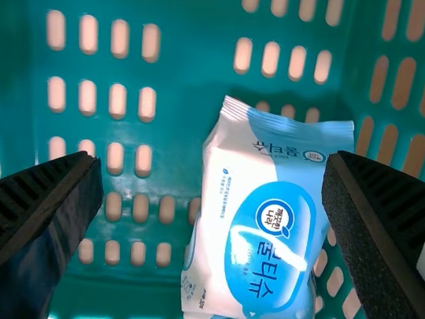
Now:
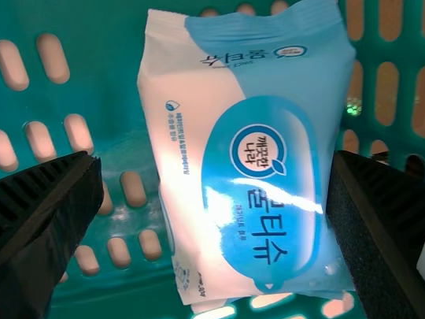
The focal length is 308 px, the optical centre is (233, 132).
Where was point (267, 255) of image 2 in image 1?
[258, 291]
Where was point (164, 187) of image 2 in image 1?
[201, 222]
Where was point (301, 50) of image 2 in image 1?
[321, 158]
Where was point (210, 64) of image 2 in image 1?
[259, 149]
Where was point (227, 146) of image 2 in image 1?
[255, 207]
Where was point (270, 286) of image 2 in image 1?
[252, 314]
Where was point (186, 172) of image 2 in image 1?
[221, 216]
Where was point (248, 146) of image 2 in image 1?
[269, 212]
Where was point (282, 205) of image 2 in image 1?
[279, 258]
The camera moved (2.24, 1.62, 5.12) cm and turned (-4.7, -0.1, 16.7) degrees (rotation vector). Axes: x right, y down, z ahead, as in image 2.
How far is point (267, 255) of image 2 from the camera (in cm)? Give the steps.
In image 1: (258, 291)
Lens distortion: small
With the camera's turn undone = (258, 291) rotated by (4.7, 0.1, -16.7) degrees = (297, 247)
Parallax in x = 297 - 267 = 30 px
Pixels from centre = 297 - 233 = 64 px
Depth = (focal length * move right - pixels from centre * move ahead) / parallax = (308 * 2.24 - 64 * 5.12) / 30 = (689.92 - 327.68) / 30 = 362.24 / 30 = 12.1 cm
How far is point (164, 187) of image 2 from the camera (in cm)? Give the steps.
In image 1: (201, 222)
Lens distortion: small
With the camera's turn undone = (201, 222) rotated by (4.7, 0.1, -16.7) degrees = (225, 201)
Parallax in x = 225 - 164 = 61 px
Pixels from centre = 225 - 233 = -8 px
Depth = (focal length * move right - pixels from centre * move ahead) / parallax = (308 * 2.24 - (-8) * 5.12) / 61 = (689.92 - (-40.96)) / 61 = 730.88 / 61 = 12.0 cm
